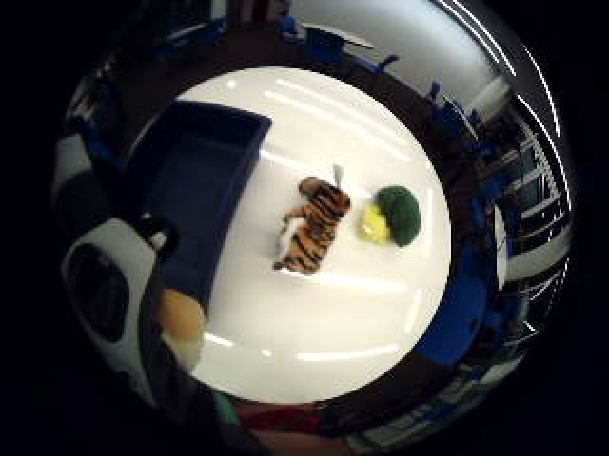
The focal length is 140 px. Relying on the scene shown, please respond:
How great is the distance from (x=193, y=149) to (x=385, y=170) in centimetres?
48.9

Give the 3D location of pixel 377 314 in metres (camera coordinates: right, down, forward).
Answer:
(0.155, 0.217, 0.268)

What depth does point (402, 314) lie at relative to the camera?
27.7 centimetres

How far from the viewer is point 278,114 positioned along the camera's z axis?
12.78 inches

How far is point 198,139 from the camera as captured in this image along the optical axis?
0.248 m

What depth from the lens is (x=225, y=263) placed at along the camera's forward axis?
0.236 m

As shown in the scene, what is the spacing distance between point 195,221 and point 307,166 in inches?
10.07

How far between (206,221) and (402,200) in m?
0.386

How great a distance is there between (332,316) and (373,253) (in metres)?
0.162

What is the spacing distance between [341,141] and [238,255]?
36.4 cm

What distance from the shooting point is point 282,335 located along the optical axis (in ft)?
0.741

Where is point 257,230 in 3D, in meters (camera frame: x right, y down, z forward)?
(-0.096, 0.021, 0.260)

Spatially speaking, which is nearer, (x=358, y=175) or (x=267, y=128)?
(x=267, y=128)

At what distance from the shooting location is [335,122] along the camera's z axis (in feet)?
1.187

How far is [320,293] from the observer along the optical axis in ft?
0.855

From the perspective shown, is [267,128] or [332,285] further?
[332,285]

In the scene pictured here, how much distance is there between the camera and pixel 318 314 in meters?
0.249

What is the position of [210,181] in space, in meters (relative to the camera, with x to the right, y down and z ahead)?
(-0.195, -0.075, 0.242)

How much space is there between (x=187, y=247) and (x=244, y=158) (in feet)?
0.635

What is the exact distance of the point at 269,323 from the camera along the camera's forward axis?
0.228m
